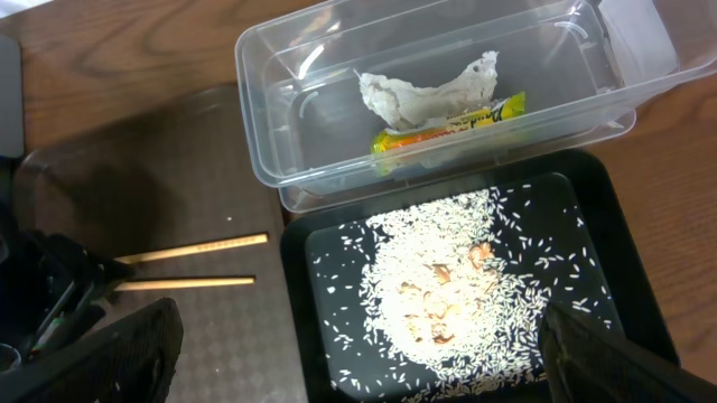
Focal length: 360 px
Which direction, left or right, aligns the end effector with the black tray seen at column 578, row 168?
right
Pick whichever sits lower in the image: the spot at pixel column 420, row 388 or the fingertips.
the spot at pixel column 420, row 388
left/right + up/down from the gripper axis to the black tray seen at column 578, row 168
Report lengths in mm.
187 millimetres to the right and 31 millimetres down
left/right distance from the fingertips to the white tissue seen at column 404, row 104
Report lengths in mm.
43 millimetres to the right
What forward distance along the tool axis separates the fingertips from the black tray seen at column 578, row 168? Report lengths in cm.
21.8 centimetres
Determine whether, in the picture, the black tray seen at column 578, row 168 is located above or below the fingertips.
above
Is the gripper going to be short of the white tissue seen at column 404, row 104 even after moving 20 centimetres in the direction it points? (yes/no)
yes
